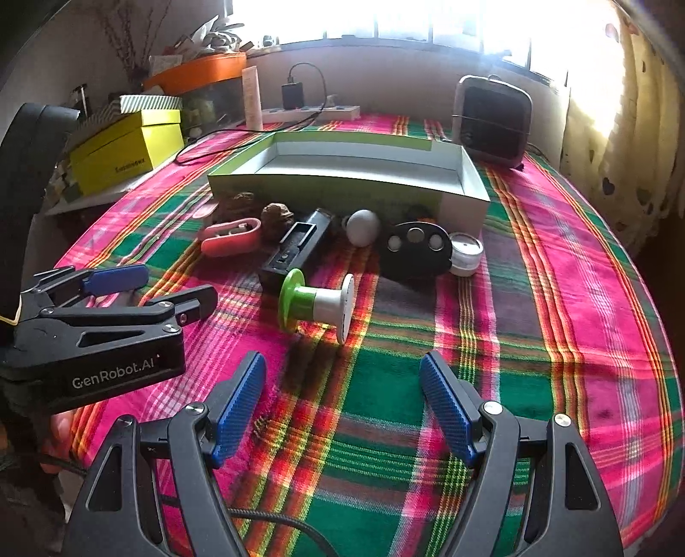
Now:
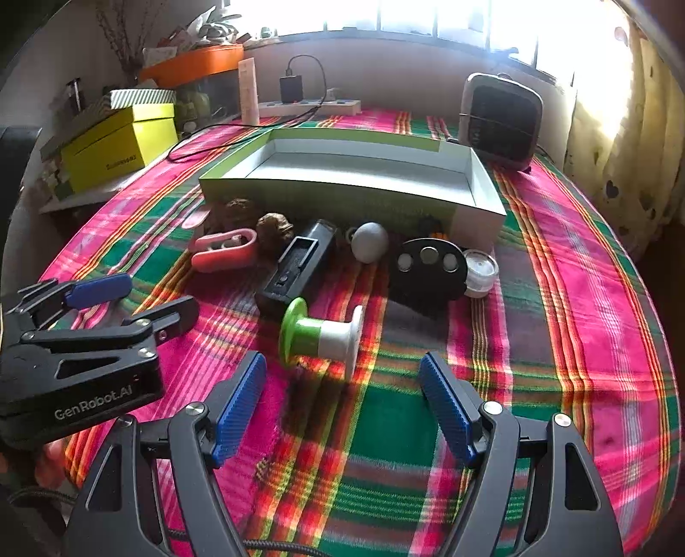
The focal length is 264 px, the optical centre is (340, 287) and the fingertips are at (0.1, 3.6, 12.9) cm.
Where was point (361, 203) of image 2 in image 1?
[357, 195]
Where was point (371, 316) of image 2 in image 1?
[364, 290]
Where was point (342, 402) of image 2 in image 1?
[336, 364]
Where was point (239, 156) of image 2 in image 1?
[245, 157]
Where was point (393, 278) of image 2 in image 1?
[384, 257]
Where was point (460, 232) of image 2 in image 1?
[449, 218]
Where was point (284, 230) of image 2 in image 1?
[286, 217]
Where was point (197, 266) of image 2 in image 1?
[206, 252]
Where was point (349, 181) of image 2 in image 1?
[346, 175]
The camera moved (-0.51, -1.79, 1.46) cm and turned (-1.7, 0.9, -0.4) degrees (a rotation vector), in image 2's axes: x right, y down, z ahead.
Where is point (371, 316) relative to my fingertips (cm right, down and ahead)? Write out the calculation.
Match in image 1: (364, 290)
Lens distortion: small
With the camera's turn undone = (364, 290) rotated by (1.7, -0.9, 0.4) degrees = (360, 282)
Shift in y = 282 - 316 = -34 px
Pixels from centre = 282 - 287 = -5 px
Depth = (focal length * move down - pixels from centre * move ahead) / shift = (264 * (-1.79) - (-5) * 1.46) / (-34) = (-472.56 - (-7.3)) / (-34) = -465.26 / (-34) = 13.7 cm
Right of the camera = (x - centre x) * depth / focal length = (371 - 340) * 13.7 / 264 = 1.6 cm
Down from the camera = (y - centre y) * depth / focal length = (316 - 287) * 13.7 / 264 = 1.5 cm
From the fingertips = (right, down, depth) - fingertips = (1.6, 1.5, 13.7) - (0.1, 3.6, 12.9) = (1.5, -2.1, 0.8) cm
Between the fingers? no
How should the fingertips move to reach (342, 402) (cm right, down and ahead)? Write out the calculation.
Match in image 1: (336, 364)
Lens distortion: too large to triangulate
Estimated depth: about 11.0 cm
Right of the camera: about 0.1 cm
Down from the camera: about 5.1 cm
From the fingertips = (right, down, depth) - fingertips = (0.1, 5.1, 11.0) - (0.1, 3.6, 12.9) = (0.0, 1.5, -1.9) cm
Between the fingers? yes
